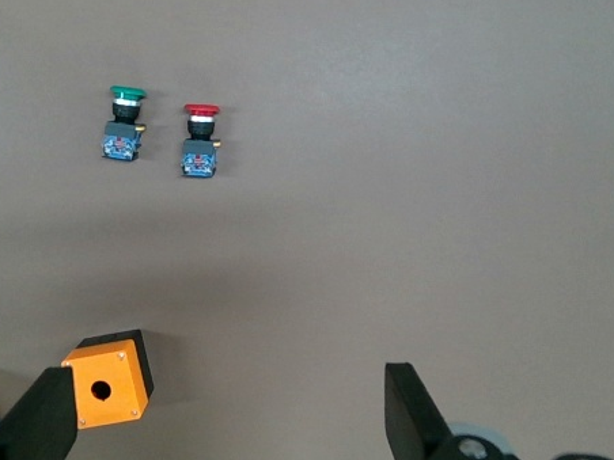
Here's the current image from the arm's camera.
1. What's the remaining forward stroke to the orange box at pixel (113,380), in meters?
0.373 meters.
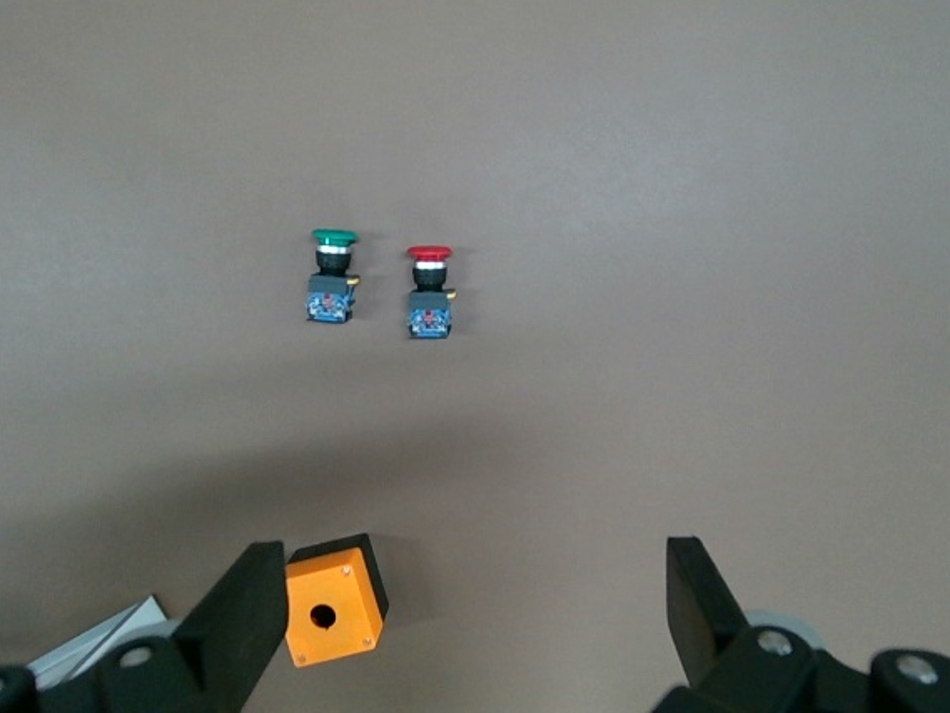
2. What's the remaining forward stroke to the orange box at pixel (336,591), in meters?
0.352 meters.
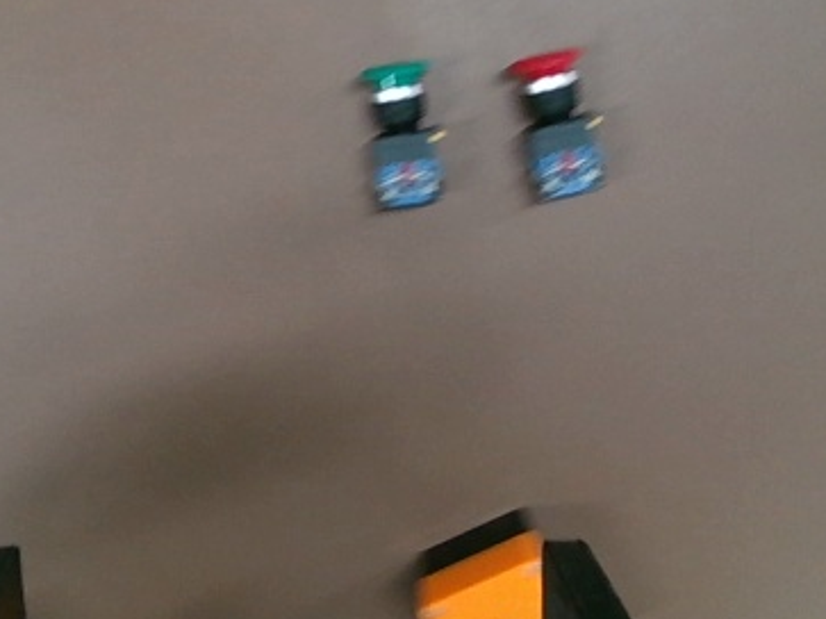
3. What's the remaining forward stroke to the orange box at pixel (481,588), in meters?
0.299 meters.
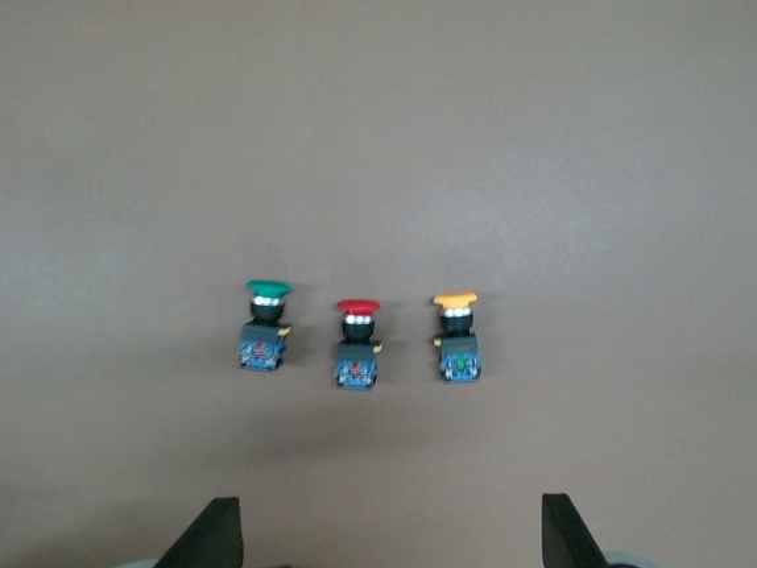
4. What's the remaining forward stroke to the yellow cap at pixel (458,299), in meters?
0.287 meters.
